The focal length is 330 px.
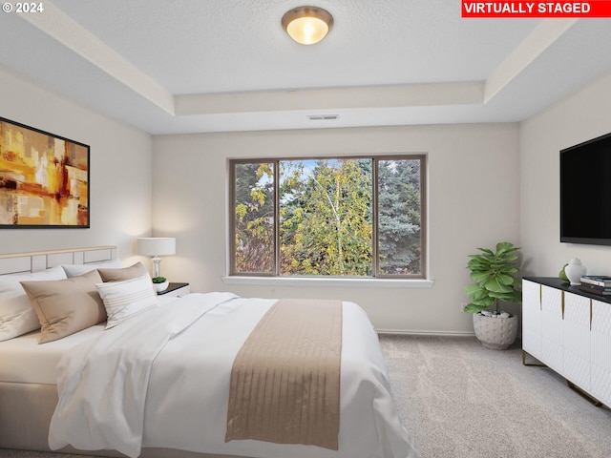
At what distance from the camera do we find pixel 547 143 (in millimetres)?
3248

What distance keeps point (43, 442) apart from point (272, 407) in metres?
1.38

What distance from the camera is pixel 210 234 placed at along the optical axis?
4.21 meters

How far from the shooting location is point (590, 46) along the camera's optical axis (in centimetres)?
217

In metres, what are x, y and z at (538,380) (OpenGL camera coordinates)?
(1.96, -1.27, -2.75)

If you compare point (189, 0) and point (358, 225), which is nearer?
point (189, 0)

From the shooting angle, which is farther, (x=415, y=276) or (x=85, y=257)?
(x=415, y=276)

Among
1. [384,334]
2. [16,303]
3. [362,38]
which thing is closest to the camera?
[16,303]

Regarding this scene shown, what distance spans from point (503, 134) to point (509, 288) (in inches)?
69.9

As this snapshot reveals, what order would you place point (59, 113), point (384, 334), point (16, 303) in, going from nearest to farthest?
1. point (16, 303)
2. point (59, 113)
3. point (384, 334)

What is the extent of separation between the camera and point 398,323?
3.94 metres

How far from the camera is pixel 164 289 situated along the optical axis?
3467 mm

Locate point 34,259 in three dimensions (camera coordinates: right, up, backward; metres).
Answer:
(-2.11, -0.23, -2.54)

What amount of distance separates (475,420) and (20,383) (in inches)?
109

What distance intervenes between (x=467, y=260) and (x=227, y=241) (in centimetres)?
295

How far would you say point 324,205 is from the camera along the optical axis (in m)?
4.19

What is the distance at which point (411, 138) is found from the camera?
3.92 meters

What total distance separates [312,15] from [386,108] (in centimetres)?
142

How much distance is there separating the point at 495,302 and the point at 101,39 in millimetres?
4446

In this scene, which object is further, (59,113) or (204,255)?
(204,255)

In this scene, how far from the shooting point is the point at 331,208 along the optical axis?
4.17 m

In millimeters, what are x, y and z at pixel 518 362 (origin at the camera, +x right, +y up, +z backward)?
(2035, -1270, -3113)

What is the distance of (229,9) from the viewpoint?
2.12 meters
